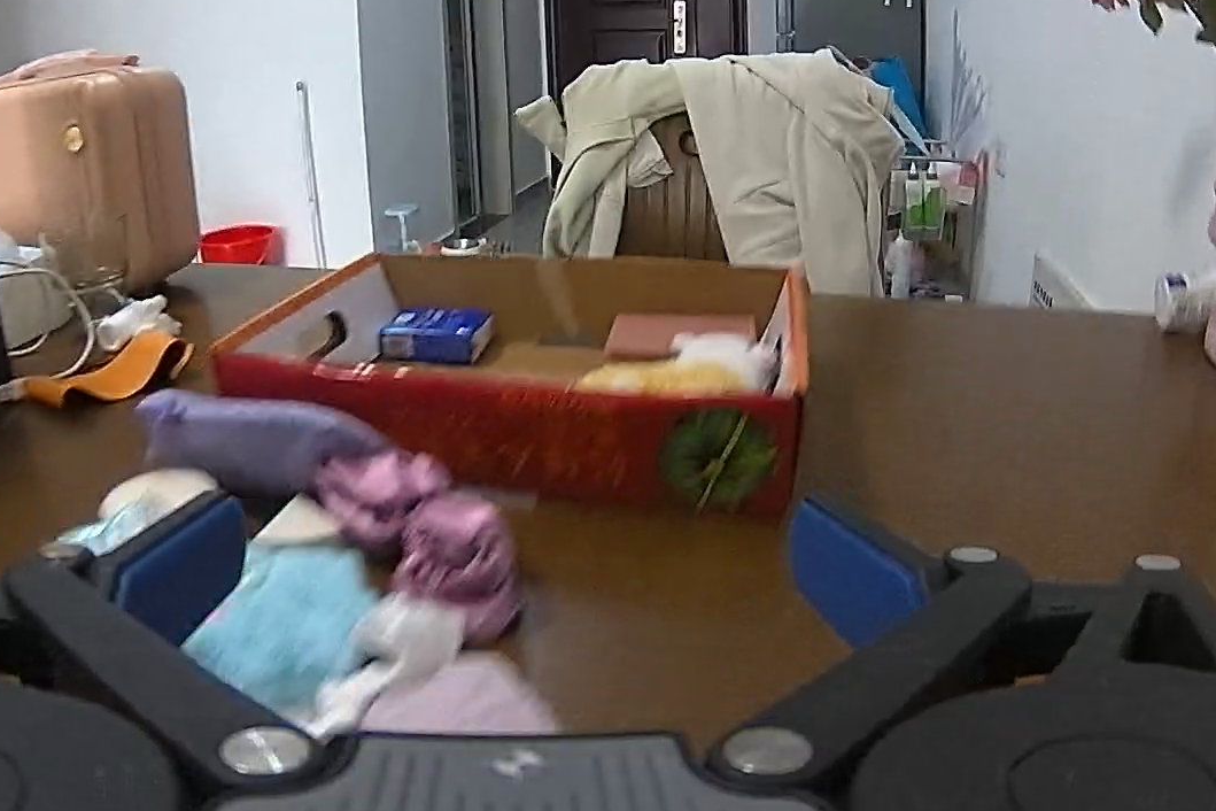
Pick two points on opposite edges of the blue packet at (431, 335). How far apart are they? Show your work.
Real size ≈ 8.4 cm
Edge pixels: (376, 334), (490, 338)
Size in pixels = sqrt((490 - 376)^2 + (338 - 334)^2) = 114 px
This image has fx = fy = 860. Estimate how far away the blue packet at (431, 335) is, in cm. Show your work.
Distance from the camera = focal length * real size / size in pixels = 860 * 8.4 / 114 = 63.4 cm
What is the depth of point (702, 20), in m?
4.601
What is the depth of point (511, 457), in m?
0.433
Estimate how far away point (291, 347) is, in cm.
54.7
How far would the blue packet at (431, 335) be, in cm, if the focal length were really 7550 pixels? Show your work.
Distance from the camera = focal length * real size / size in pixels = 7550 * 8.4 / 114 = 556.3 cm
